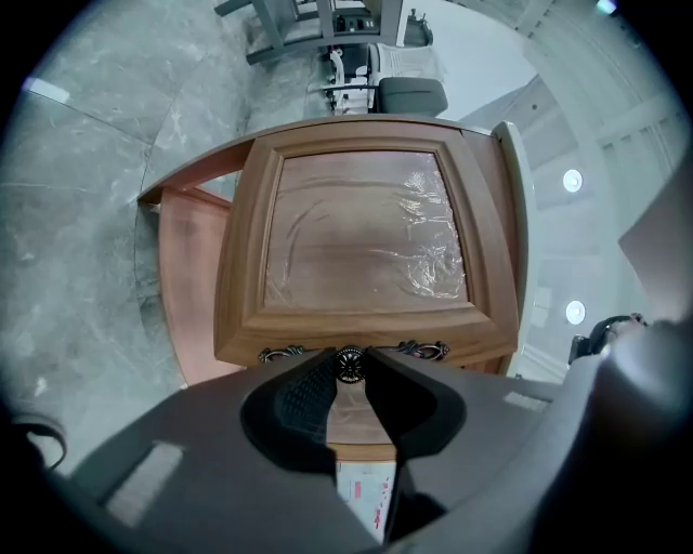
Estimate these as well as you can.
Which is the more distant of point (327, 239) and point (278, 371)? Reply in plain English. Point (327, 239) is the farther one.
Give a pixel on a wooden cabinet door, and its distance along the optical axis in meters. (362, 242), 0.14 metres
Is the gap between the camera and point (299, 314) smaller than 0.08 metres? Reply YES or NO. NO
